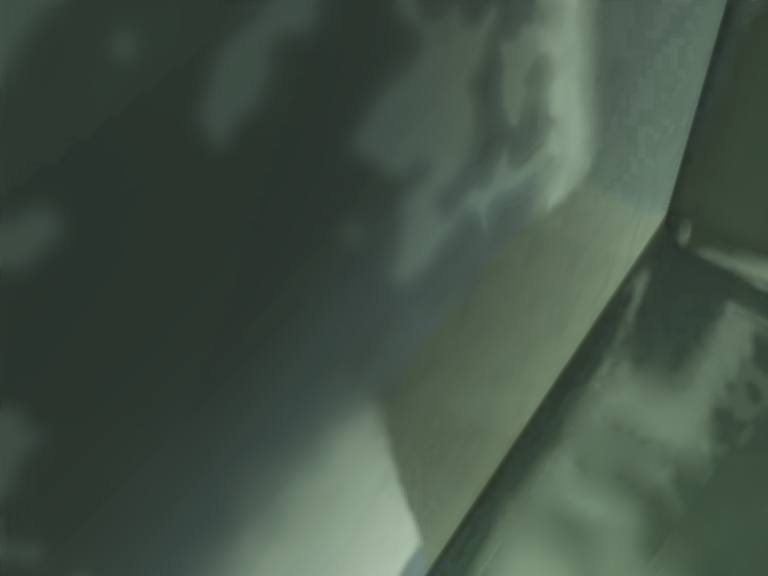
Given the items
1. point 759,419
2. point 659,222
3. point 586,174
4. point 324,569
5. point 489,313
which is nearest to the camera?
point 324,569

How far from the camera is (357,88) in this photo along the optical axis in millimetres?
146

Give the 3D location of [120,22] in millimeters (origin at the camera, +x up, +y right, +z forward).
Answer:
(40, -39, 96)

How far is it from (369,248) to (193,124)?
71mm

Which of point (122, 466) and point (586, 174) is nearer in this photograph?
point (122, 466)

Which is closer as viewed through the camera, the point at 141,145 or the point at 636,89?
the point at 141,145

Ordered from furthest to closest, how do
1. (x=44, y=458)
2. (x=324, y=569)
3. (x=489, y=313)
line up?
(x=489, y=313)
(x=324, y=569)
(x=44, y=458)

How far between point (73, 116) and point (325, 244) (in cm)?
7.3

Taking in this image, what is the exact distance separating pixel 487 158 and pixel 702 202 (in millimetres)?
288

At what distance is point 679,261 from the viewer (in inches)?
17.63

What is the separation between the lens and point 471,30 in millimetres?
172

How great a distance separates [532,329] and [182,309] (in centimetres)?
22.1

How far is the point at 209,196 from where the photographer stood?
125 millimetres

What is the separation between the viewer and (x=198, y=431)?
15.1cm

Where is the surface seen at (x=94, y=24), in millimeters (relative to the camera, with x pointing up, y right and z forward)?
(38, -42, 93)

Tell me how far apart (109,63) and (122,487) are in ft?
0.292

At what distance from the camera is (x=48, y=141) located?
0.094m

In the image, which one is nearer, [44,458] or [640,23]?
[44,458]

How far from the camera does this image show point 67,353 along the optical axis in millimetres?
113

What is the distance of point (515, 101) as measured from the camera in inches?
8.18

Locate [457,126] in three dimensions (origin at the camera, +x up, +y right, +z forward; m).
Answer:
(0.047, 0.021, 0.186)

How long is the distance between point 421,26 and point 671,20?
0.595ft

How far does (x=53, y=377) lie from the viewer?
11.2 cm
